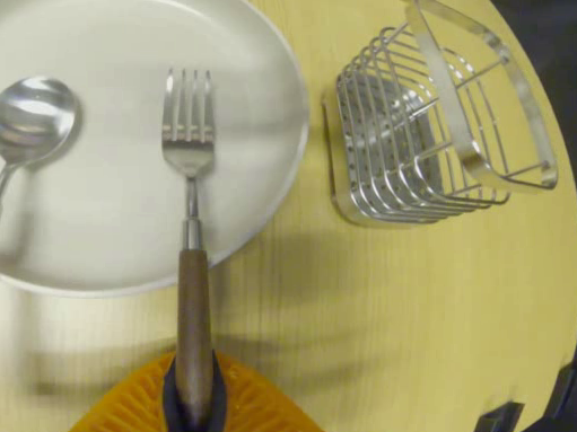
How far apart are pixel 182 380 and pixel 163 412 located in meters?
0.02

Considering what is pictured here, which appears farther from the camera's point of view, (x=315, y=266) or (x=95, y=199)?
(x=315, y=266)

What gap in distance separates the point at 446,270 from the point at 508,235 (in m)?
0.10

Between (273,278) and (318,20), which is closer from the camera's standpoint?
(273,278)

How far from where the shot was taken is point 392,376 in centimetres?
21.3

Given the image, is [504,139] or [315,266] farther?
[504,139]

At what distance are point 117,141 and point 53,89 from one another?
0.05 metres

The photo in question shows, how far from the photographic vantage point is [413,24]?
0.13 m

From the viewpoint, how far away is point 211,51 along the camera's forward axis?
20.1cm

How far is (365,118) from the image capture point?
7.54 inches

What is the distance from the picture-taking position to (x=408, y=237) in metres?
0.24

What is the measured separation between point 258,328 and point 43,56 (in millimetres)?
208

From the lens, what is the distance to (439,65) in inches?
4.85

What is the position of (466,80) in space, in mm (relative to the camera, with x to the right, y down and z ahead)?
(119, -96, 202)

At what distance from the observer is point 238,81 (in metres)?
0.20

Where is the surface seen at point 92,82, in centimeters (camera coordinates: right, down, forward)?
(-10.1, -8.4, 16.5)

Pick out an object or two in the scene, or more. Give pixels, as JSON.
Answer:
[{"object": "wire cutlery holder", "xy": [430, 126]}]

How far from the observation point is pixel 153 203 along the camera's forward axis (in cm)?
16.6
